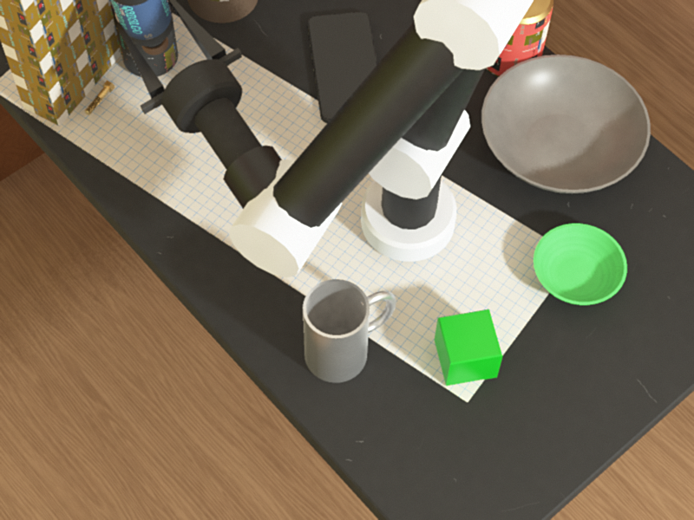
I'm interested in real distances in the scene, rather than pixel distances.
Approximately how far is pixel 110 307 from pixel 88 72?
2.809 ft

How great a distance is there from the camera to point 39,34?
4.560ft

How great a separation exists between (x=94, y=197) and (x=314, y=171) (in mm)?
359

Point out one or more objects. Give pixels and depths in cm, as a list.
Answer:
- phone (340, 57): 156.7 cm
- cube (468, 347): 132.6 cm

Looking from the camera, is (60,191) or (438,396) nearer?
(438,396)

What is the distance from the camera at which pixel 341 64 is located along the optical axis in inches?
61.50

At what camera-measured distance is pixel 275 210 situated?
1257mm

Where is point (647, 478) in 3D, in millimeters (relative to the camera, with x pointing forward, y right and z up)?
(2169, 499, -364)

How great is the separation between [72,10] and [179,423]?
0.954 m

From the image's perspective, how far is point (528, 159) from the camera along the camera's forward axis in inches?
59.18

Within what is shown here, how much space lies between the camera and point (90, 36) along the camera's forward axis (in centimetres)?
148.9

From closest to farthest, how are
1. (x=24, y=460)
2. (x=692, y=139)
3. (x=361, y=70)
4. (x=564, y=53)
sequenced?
(x=361, y=70) < (x=692, y=139) < (x=564, y=53) < (x=24, y=460)

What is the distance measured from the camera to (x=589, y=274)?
1.428m

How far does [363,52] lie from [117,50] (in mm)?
294

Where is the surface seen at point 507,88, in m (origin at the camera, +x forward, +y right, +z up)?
(1.521, 0.186, 0.199)

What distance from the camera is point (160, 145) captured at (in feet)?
4.957

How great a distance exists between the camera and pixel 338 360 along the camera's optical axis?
1.317m

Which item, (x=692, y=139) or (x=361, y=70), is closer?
(x=361, y=70)
